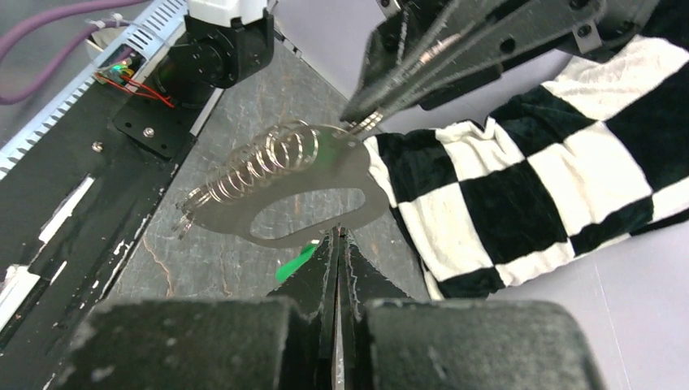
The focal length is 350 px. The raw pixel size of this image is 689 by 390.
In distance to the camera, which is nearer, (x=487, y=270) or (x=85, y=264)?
(x=85, y=264)

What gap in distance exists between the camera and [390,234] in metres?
0.653

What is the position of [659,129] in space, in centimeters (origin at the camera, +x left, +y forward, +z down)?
(-48.5, 53.4, -10.2)

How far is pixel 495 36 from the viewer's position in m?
0.157

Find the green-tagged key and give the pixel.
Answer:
(296,262)

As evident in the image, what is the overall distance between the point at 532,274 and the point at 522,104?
311mm

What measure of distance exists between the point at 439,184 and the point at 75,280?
1.760 ft

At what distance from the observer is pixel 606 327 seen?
64.6 cm

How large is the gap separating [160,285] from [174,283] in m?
0.013

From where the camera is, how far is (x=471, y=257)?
0.620m

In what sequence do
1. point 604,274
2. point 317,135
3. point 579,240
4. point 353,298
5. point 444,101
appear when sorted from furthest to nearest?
1. point 604,274
2. point 579,240
3. point 444,101
4. point 317,135
5. point 353,298

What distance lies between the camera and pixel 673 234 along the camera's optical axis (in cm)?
64.8

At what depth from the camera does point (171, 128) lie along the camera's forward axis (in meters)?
0.407

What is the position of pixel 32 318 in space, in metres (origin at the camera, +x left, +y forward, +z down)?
(0.249, 0.279, 0.098)

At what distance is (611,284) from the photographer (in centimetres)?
67.4

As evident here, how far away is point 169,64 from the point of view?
1.263 feet

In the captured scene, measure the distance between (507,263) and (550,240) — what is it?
79mm

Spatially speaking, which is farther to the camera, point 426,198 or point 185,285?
point 426,198
